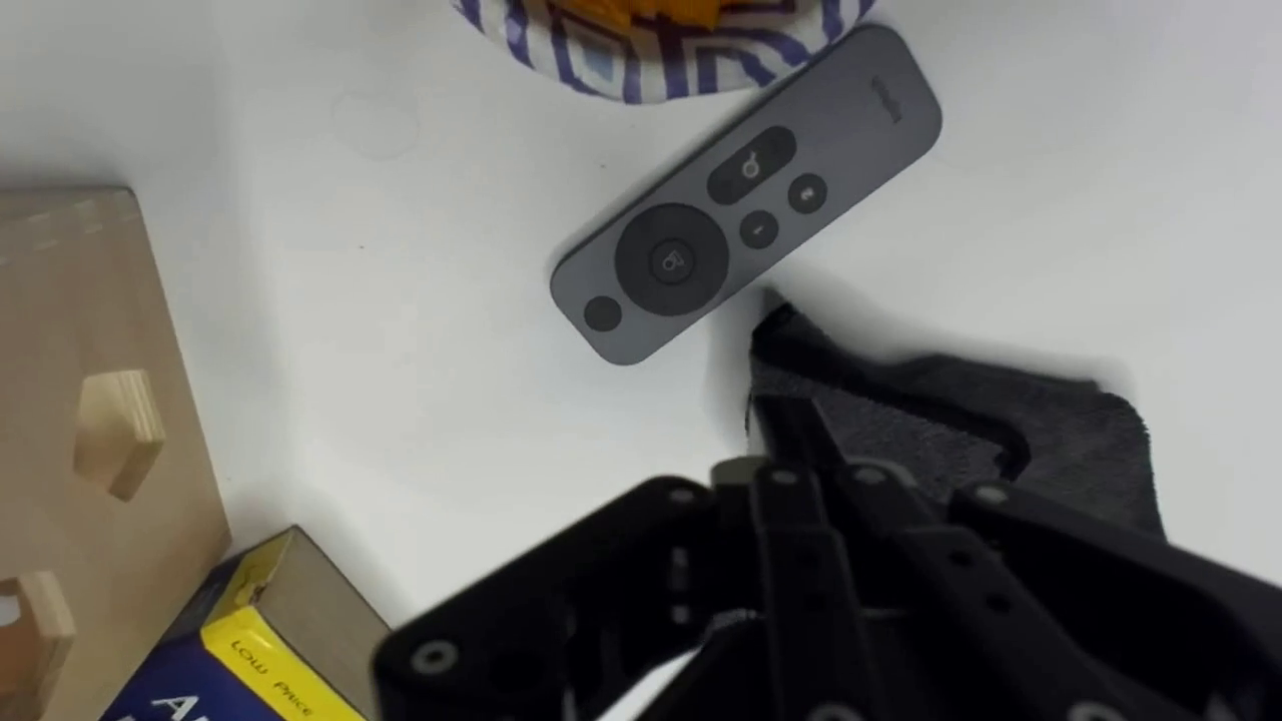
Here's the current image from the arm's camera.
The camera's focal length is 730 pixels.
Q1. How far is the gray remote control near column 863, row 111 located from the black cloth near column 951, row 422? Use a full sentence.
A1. The Euclidean distance from the gray remote control near column 863, row 111 to the black cloth near column 951, row 422 measures 10.8 centimetres.

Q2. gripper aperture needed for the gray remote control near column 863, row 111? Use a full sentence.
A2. The real-world width of the gray remote control near column 863, row 111 is close to 4.6 centimetres.

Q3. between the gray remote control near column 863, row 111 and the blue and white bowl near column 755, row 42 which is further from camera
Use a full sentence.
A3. From the camera's viewpoint, the farther of the gray remote control near column 863, row 111 and the blue and white bowl near column 755, row 42 is the gray remote control.

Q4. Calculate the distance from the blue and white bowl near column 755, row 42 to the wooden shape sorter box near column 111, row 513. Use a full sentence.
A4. The wooden shape sorter box near column 111, row 513 lies at a distance from the blue and white bowl near column 755, row 42 of about 23.6 centimetres.

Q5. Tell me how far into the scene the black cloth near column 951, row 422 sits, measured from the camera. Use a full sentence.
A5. Seen from the camera, the black cloth near column 951, row 422 lies at a depth of 25.1 centimetres.

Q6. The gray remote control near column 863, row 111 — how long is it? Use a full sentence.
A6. Measured end to end, the gray remote control near column 863, row 111 is approximately 14.1 centimetres.

